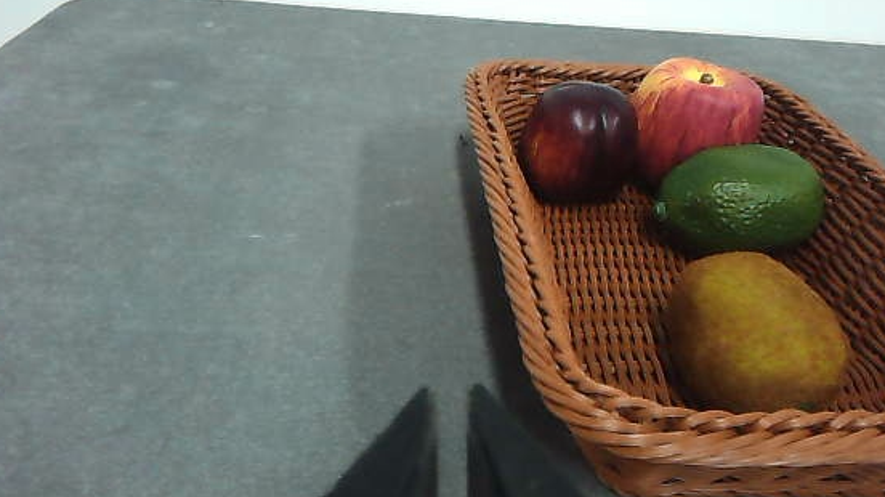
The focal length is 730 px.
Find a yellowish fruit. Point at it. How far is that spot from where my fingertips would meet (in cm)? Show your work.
Where the fingertips would meet: at (458, 408), depth ≈ 12.3 cm
Yellowish fruit: at (755, 331), depth ≈ 25.3 cm
Ahead = object depth − fingertip depth = 25.3 − 12.3 = 13.0 cm
Right of the fingertips ≈ 10.4 cm
Down from the fingertips ≈ 0.4 cm
Straight-line distance = √(ahead² + right² + down²) = √(13.0² + 10.4² + 0.4²) = 16.7 cm
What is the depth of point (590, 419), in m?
0.20
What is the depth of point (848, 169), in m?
0.36
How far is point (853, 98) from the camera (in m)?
0.61
